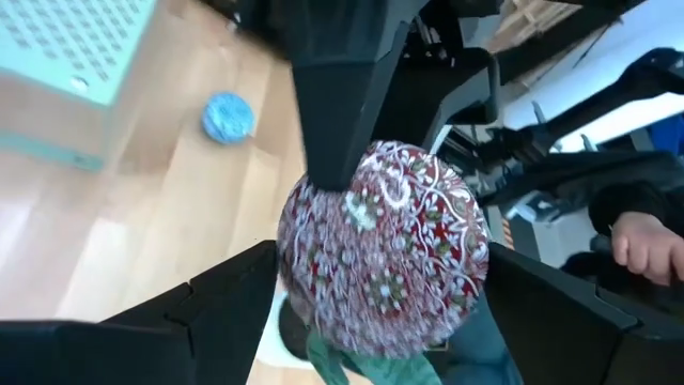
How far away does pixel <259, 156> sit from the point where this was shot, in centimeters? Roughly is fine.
49 centimeters, roughly.
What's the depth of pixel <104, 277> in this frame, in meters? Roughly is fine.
About 0.34 meters from the camera.
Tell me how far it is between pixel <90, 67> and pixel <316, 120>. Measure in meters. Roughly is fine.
They're about 0.26 meters apart.
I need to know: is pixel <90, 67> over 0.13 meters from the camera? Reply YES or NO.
YES
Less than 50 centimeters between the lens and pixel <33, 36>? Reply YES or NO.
YES
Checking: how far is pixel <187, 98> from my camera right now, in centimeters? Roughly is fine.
Maybe 45 centimeters.
